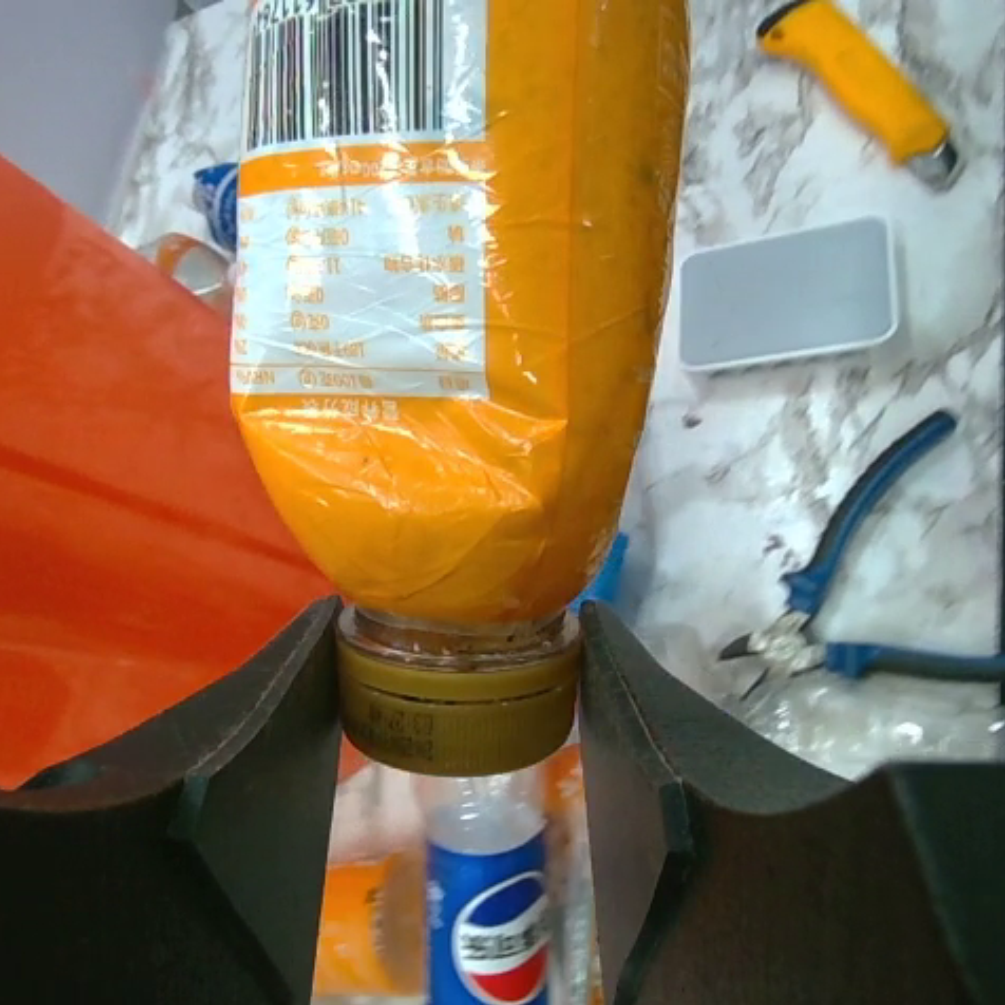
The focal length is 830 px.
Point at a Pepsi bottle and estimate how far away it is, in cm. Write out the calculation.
Pixel: (482, 822)
Endpoints: (426, 894), (545, 889)
Apparent size = sqrt((545 - 426)**2 + (894 - 889)**2) = 119 px
Real size ~ 4.8 cm
Depth = focal length * real size / apparent size = 830 * 4.8 / 119 = 33.5 cm
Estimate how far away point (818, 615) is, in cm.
37.3
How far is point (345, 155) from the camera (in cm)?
10.0
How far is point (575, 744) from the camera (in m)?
0.360
